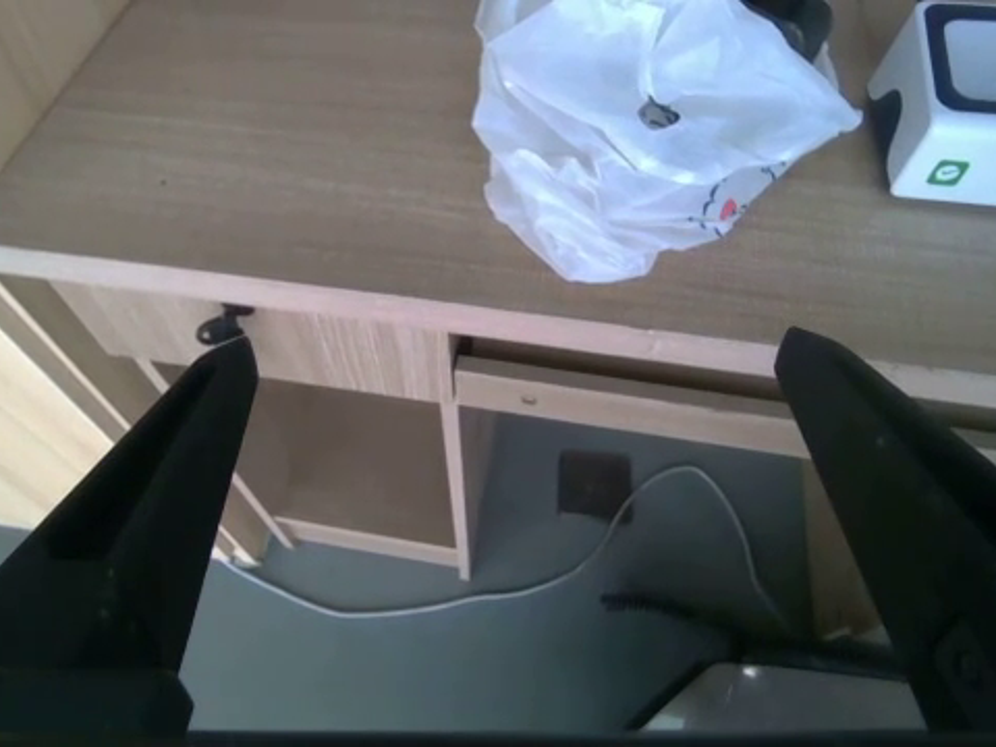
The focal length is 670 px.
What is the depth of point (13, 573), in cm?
7.7
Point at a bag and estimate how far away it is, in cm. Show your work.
Location: (638, 125)
Opposite edges: (480, 142), (826, 142)
Span in pixels = 826 - 480 = 346 px
Actual span ≈ 18.1 cm
Distance = focal length × actual span / span in pixels = 670 × 18.1 / 346 = 35.0 cm
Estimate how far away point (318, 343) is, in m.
0.480
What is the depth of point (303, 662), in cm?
96.4
